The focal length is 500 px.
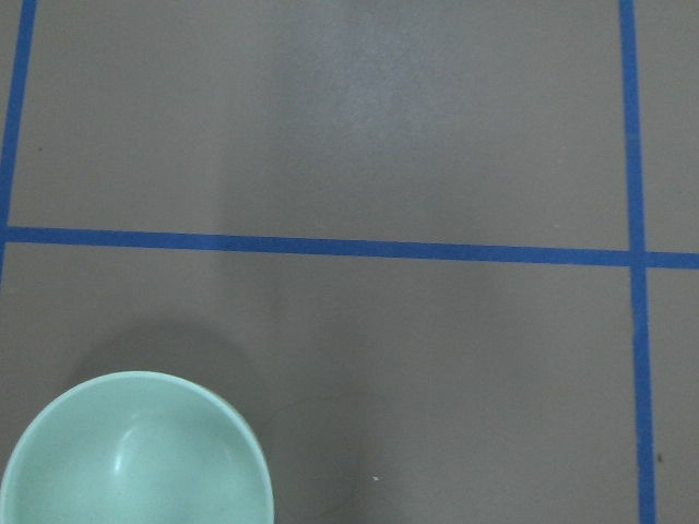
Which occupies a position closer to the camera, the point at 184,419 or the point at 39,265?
the point at 184,419

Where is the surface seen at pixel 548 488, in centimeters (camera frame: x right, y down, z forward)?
(11.7, 13.5, 29.7)

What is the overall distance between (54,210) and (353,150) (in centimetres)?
19.3

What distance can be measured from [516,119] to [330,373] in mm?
198

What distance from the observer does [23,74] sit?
1.073ft

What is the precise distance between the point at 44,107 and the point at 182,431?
22.5 centimetres

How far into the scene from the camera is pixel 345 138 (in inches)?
12.61

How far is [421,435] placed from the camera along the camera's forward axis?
0.301 meters

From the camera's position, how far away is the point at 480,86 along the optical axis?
32.3cm

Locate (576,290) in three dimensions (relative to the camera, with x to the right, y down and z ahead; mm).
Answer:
(139, 19, 309)

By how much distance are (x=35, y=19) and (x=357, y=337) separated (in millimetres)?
297

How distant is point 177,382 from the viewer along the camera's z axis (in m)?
0.245

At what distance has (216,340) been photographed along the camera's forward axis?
30.8cm

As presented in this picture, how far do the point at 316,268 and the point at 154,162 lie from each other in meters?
0.123

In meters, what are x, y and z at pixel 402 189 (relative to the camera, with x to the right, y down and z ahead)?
(0.033, -0.044, 0.317)

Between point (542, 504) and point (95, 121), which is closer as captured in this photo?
point (542, 504)

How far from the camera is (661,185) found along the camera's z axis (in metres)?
0.315

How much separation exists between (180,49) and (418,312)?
22.8cm

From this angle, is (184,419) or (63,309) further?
(63,309)

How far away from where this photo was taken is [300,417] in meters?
0.303

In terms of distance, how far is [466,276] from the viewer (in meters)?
0.311
